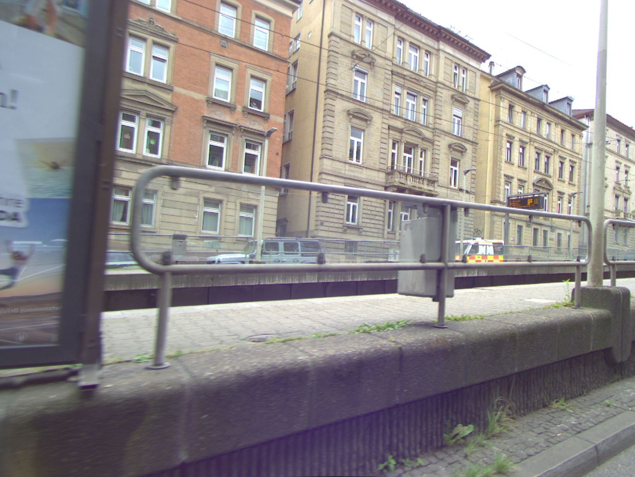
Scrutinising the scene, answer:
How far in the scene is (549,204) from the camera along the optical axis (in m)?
37.1

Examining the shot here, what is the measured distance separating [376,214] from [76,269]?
25048 mm

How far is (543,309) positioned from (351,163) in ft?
73.2

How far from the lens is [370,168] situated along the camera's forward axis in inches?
1021

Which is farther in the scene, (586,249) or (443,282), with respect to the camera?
(586,249)

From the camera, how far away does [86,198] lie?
1.62m

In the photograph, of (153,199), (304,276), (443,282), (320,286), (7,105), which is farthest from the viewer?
(320,286)

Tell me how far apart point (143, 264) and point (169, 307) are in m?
8.72

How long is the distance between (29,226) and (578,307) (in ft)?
14.2

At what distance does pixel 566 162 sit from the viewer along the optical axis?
38961mm

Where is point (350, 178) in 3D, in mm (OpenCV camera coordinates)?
(2156, -3682, 25101)

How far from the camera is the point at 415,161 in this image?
28.1 meters

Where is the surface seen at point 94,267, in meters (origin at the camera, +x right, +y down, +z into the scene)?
(-0.88, 0.11, 1.60)

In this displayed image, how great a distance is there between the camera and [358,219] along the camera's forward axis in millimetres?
25370

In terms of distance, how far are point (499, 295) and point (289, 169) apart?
24200 millimetres

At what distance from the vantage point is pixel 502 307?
3685 mm

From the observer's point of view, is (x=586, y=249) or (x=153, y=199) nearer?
(x=153, y=199)

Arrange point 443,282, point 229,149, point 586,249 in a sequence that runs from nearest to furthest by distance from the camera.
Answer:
point 443,282, point 586,249, point 229,149

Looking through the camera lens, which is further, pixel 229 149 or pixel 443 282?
pixel 229 149

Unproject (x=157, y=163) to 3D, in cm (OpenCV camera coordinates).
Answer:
(-73, -33, 185)

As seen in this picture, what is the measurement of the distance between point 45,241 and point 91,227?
0.53ft

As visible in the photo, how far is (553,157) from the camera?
3755cm

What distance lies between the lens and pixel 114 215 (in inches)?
69.0
